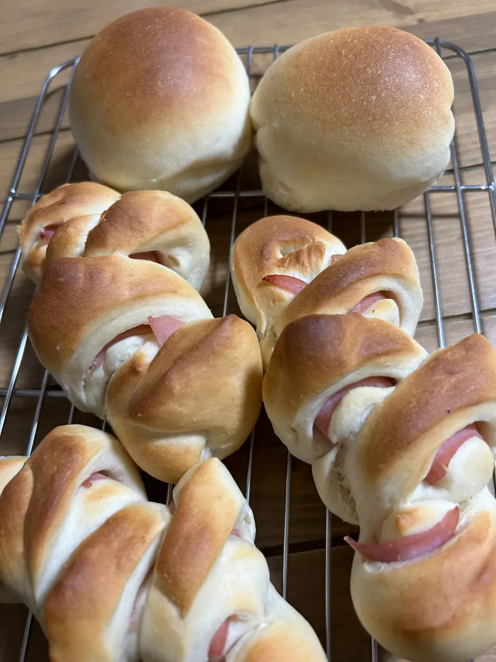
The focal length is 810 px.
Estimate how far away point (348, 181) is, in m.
0.346
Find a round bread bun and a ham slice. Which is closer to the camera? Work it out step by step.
Round bread bun: at (353, 121), depth ~ 33.4 cm
Ham slice: at (411, 541), depth ~ 26.1 cm
Comparison: 26.1 < 33.4
Closer to the camera: ham slice
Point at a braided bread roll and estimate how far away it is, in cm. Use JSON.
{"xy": [148, 359], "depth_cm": 30.1}
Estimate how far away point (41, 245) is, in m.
0.347
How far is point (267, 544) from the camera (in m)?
0.318
